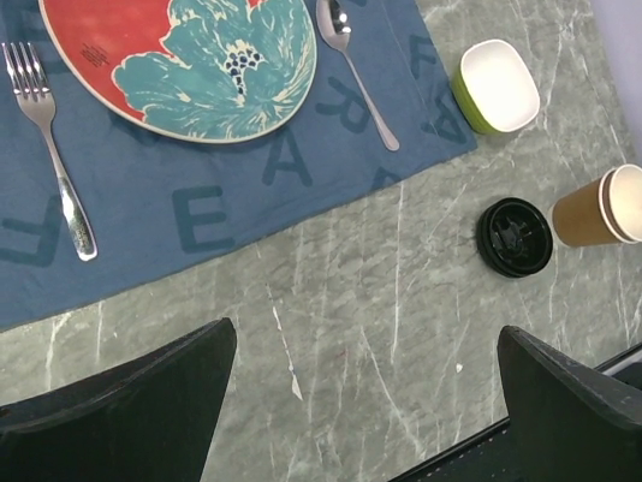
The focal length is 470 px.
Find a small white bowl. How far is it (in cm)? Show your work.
Location: (495, 78)
Edge pixels: (473, 46), (514, 128)
Size in pixels = √((514 − 473)² + (128 − 46)²) = 92 px
Physical size ≈ 10.2 cm
Depth = focal length × physical size ÷ size in pixels = 470 × 10.2 ÷ 92 = 52.1 cm
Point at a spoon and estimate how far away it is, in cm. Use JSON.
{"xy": [332, 18], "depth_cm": 47.3}
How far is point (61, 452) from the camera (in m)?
0.071
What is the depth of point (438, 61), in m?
0.547
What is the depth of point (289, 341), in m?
0.423
